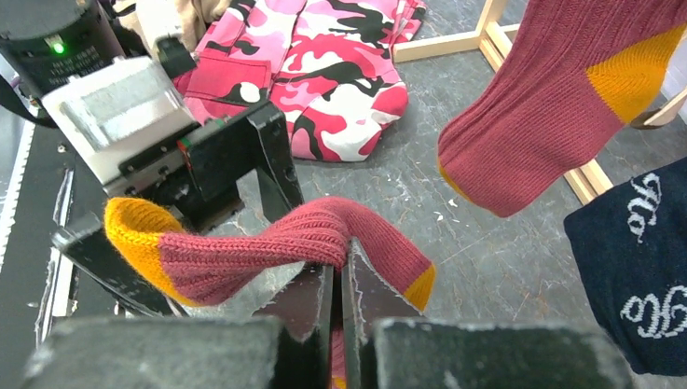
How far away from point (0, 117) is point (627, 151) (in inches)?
30.67

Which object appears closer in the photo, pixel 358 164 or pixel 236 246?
pixel 236 246

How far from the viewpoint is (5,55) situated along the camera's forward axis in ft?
0.662

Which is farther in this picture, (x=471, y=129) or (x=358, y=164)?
(x=358, y=164)

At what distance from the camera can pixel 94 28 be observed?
0.684 ft

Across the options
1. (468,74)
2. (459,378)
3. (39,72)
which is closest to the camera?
(459,378)

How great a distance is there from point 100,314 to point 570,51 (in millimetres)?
428

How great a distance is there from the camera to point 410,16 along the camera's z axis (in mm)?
597

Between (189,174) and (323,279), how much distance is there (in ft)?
0.549

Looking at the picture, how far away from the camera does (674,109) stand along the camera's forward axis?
17.45 inches

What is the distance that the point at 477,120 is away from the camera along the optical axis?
0.240 metres

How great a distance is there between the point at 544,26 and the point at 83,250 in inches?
9.54

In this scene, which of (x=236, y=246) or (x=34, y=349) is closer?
(x=236, y=246)

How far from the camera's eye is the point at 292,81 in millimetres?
495

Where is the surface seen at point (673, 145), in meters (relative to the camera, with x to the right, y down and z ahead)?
(0.421, -0.062, 0.510)

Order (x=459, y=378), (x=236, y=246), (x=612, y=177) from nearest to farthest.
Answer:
(x=459, y=378) → (x=236, y=246) → (x=612, y=177)

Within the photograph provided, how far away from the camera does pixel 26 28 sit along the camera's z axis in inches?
7.61

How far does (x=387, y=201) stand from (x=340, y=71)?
0.176 meters

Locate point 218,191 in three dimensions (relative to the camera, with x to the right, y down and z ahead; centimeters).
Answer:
(-8.0, -0.2, 25.7)

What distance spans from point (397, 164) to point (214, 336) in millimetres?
455

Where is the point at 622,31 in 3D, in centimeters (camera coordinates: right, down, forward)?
(12.4, -7.3, 17.9)

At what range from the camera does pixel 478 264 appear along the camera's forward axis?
1.376 feet

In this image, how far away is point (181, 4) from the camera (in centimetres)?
52.8
